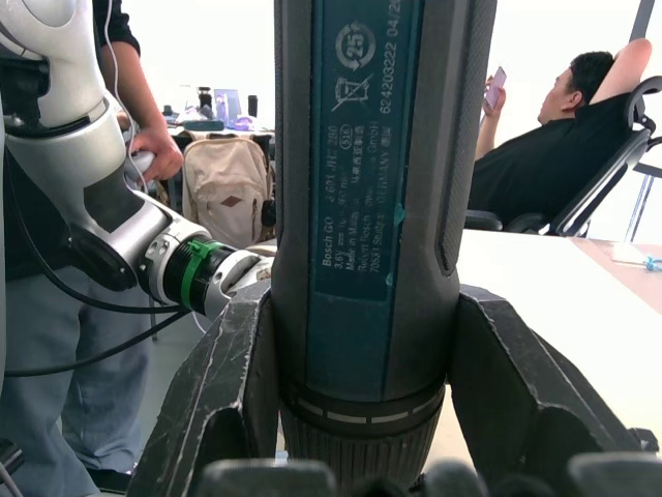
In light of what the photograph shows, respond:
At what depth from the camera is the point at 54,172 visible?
26.0 centimetres

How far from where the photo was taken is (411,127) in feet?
0.20

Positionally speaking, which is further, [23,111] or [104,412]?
[104,412]

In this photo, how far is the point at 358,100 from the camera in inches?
2.42

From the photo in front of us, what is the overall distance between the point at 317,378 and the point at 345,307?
0.058 feet

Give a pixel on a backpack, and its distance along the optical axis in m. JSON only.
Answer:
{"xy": [228, 185], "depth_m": 1.229}

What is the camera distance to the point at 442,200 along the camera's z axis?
0.07m

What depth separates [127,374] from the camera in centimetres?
78.5

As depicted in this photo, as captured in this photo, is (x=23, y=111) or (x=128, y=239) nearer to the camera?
(x=23, y=111)

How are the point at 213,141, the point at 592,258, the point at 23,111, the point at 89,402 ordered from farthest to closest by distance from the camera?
the point at 213,141 > the point at 89,402 > the point at 592,258 > the point at 23,111

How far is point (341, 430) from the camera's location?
0.268 ft

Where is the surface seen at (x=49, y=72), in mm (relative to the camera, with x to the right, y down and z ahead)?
(-158, -94, 223)

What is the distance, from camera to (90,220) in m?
0.29

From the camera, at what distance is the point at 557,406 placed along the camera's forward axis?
0.06 m

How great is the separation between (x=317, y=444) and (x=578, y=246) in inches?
25.70

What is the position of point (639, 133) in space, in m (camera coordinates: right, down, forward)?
(0.779, -0.281, 1.038)

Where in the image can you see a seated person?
(559,144)

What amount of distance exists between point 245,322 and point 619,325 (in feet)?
1.48
